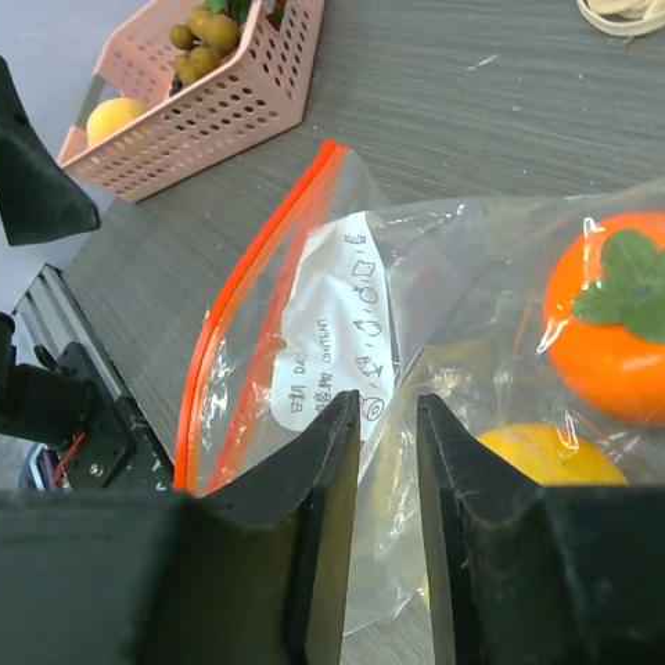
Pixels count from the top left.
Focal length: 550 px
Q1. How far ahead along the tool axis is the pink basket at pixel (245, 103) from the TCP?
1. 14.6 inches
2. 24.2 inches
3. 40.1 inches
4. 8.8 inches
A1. 1

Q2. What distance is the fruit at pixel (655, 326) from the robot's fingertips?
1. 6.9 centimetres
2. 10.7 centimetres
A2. 2

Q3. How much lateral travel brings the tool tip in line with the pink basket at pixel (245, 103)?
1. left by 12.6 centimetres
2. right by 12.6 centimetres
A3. 1

